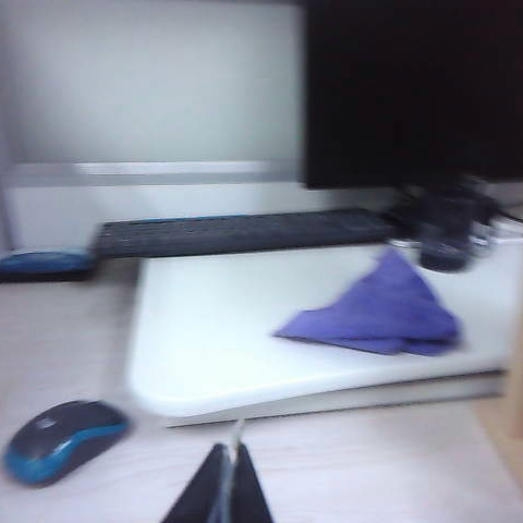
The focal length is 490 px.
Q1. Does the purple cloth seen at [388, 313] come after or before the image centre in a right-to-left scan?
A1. before

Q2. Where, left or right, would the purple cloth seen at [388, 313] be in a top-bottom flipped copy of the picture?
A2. right

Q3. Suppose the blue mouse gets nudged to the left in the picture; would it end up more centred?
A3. no

